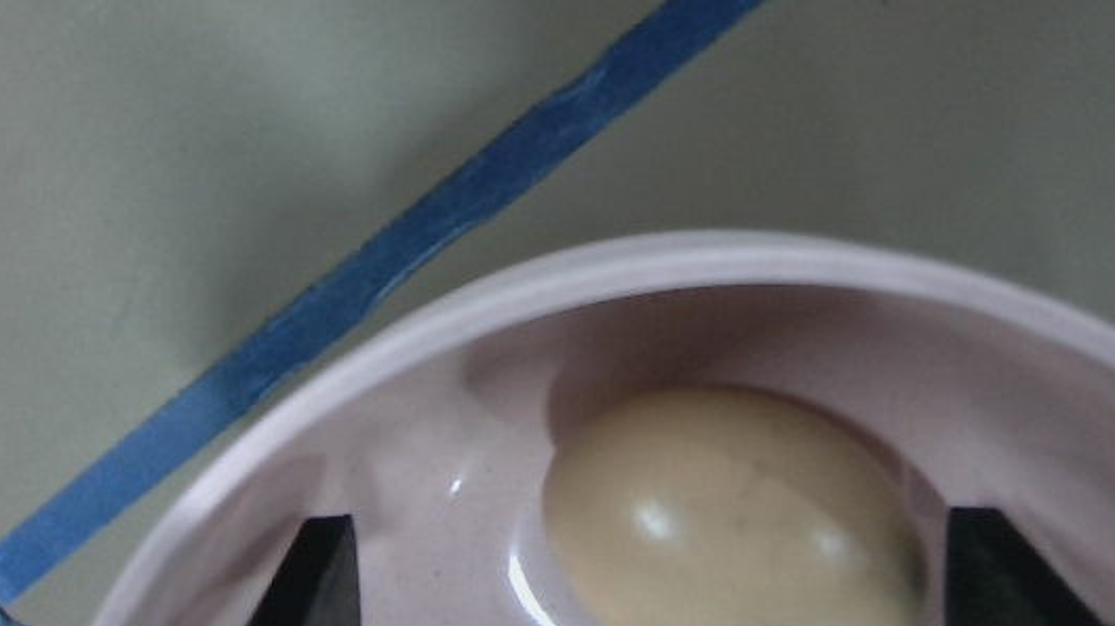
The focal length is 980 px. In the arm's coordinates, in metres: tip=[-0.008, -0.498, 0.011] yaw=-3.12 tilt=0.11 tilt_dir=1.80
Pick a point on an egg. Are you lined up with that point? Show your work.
Egg: pixel (724, 523)
Spot straight below the gripper: (644, 538)
Offset right in the image ≈ 0.009 m
Offset up in the image ≈ 0.012 m
Image right, in the arm's axes = (cos(yaw), sin(yaw)) = (cos(-3.12), sin(-3.12)) = (-1.000, -0.022)
Image up, in the arm's axes = (-sin(yaw), cos(yaw)) = (0.022, -1.000)
Move = offset right × image right + offset up × image up = 0.009 × (-1.000, -0.022) + 0.012 × (0.022, -1.000) = (-0.009, -0.012) m
Goal = tip + move = (-0.008, -0.498) + (-0.009, -0.012) = (-0.017, -0.510) m
Distance to move = √((-0.009)² + (-0.012)²) = 0.015 m
Lined up (within 0.02 m)? 0.015 < 0.02, so yes
